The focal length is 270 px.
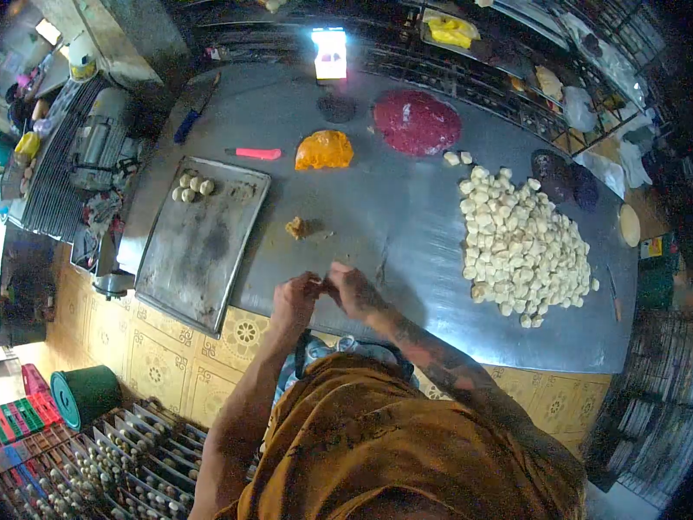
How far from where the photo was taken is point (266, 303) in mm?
634

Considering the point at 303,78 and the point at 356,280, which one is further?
the point at 303,78

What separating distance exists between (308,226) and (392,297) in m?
0.270

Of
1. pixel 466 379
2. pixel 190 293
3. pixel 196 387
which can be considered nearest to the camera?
pixel 466 379

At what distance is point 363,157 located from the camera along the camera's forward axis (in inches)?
26.50

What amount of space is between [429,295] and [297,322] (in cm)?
34.7

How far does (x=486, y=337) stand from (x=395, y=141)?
0.581 metres

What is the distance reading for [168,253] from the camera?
2.042 feet

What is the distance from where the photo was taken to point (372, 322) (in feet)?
1.561

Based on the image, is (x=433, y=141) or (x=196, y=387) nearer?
(x=433, y=141)

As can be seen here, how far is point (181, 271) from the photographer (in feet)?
2.039

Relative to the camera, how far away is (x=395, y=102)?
0.631 meters

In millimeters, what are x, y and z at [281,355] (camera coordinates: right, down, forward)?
(-110, 163, 425)

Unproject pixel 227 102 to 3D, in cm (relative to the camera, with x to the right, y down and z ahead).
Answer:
(-36.0, -48.9, 65.8)

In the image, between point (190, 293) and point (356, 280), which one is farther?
point (190, 293)

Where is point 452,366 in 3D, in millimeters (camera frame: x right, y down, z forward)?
(185, 182, 410)

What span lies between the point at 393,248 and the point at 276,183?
0.346 metres

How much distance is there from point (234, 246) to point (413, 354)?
0.490 meters

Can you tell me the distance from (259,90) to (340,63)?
31.5 centimetres

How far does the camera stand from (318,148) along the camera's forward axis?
24.51 inches

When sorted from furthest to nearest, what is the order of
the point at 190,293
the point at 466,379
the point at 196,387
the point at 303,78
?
the point at 196,387 → the point at 303,78 → the point at 190,293 → the point at 466,379

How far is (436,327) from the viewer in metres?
0.633

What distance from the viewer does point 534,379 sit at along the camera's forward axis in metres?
1.263
